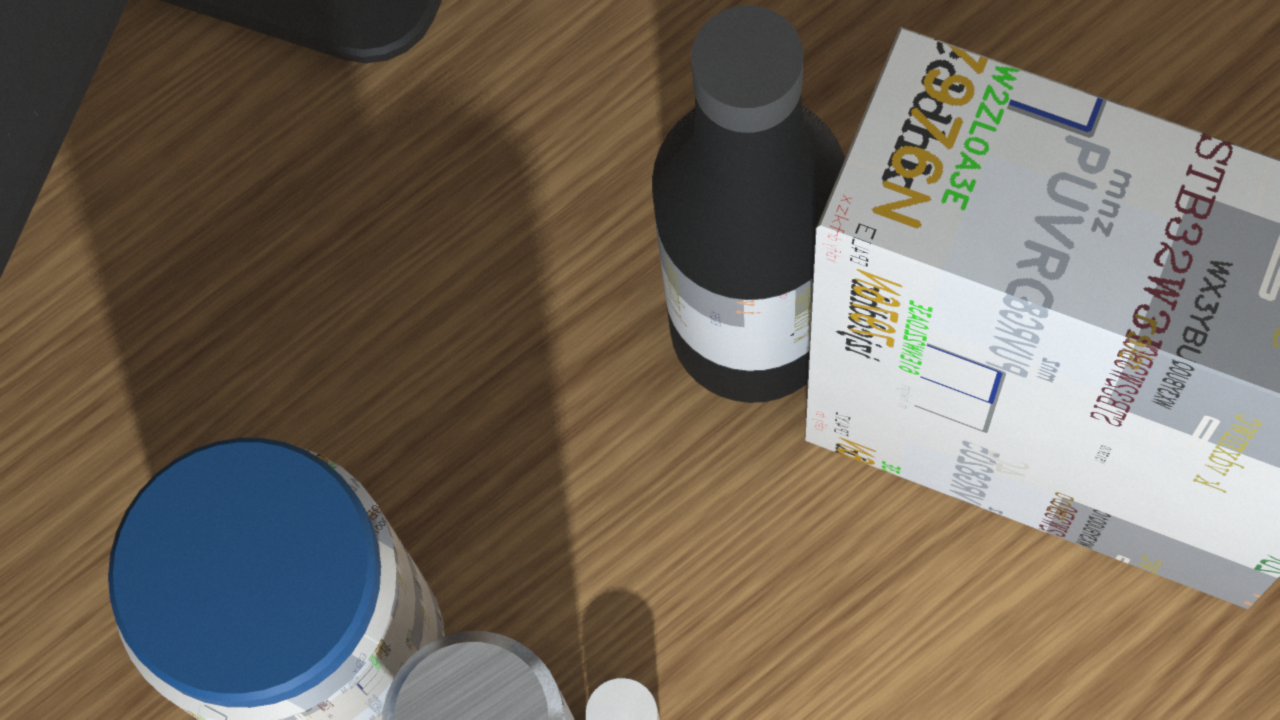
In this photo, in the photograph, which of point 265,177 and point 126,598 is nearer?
point 126,598

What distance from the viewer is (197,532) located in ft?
2.348

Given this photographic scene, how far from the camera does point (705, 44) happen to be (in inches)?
25.86

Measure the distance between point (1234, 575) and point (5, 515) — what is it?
426mm

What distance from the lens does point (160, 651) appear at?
70.6 cm

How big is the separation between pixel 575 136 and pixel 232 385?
0.155 metres

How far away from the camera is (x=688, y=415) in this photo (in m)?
0.867

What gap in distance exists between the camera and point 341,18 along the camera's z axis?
90.8 cm

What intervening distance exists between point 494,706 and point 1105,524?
22.6 cm

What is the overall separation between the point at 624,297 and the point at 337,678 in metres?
0.216

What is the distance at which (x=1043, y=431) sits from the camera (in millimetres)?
741

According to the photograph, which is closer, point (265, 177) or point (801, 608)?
point (801, 608)

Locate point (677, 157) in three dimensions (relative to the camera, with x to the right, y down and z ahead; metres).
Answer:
(0.011, -0.060, 0.721)

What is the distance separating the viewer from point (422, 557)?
0.856 metres

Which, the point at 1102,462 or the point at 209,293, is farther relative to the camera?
the point at 209,293

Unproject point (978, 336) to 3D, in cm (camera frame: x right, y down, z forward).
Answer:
(9.5, -0.7, 68.4)

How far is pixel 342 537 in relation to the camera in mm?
713
